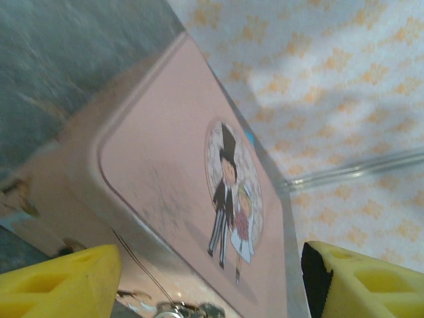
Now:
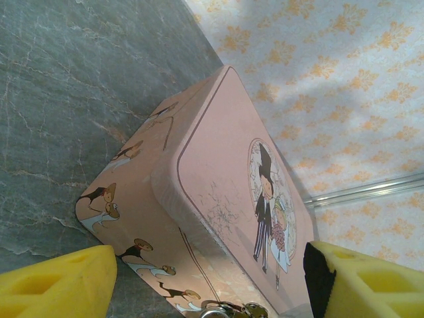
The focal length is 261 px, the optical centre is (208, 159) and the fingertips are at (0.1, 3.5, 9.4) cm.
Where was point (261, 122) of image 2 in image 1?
[225, 100]
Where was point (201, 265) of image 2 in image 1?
[144, 265]
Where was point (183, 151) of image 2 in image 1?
[109, 133]
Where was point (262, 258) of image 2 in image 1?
[219, 251]
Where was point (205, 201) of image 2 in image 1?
[140, 194]
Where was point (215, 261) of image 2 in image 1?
[159, 261]
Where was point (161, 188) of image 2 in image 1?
[78, 181]
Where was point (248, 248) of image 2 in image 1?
[201, 243]
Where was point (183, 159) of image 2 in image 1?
[109, 144]
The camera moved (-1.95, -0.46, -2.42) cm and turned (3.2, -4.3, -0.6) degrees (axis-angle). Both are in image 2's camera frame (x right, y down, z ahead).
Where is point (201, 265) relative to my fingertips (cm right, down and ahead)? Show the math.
In image 1: (144, 265)
Lens distortion: small
Without the rotation = (144, 265) rotated by (-3.2, 4.3, 0.6) degrees = (162, 280)
Disparity in x = 162 − 201 = -39 px
Pixels from centre = 162 − 208 = -46 px
Depth = (focal length × move right − pixels from centre × move ahead) / disparity = (261 × (-1.95) − (-46) × (-2.42)) / (-39) = (-508.95 − 111.32) / (-39) = -620.27 / (-39) = 15.9 cm
Right of the camera = (x − centre x) × depth / focal length = (201 − 208) × 15.9 / 261 = -0.4 cm
Down from the camera = (y − centre y) × depth / focal length = (265 − 159) × 15.9 / 261 = 6.5 cm
Offset = (right, down, depth) − fingertips = (-0.4, 6.5, 15.9) − (0.1, 3.5, 9.4) = (-0.5, 3.0, 6.5) cm
Between the fingers? no
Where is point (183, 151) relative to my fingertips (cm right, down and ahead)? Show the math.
In image 1: (109, 133)
Lens distortion: small
Without the rotation = (109, 133) rotated by (-3.2, 4.3, 0.6) degrees = (131, 147)
Disparity in x = 131 − 183 = -52 px
Pixels from centre = 131 − 208 = -77 px
Depth = (focal length × move right − pixels from centre × move ahead) / disparity = (261 × (-1.95) − (-77) × (-2.42)) / (-52) = (-508.95 − 186.34) / (-52) = -695.29 / (-52) = 13.4 cm
Right of the camera = (x − centre x) × depth / focal length = (183 − 208) × 13.4 / 261 = -1.3 cm
Down from the camera = (y − centre y) × depth / focal length = (151 − 159) × 13.4 / 261 = -0.4 cm
Offset = (right, down, depth) − fingertips = (-1.3, -0.4, 13.4) − (0.1, 3.5, 9.4) = (-1.4, -3.9, 4.0) cm
Between the fingers? no
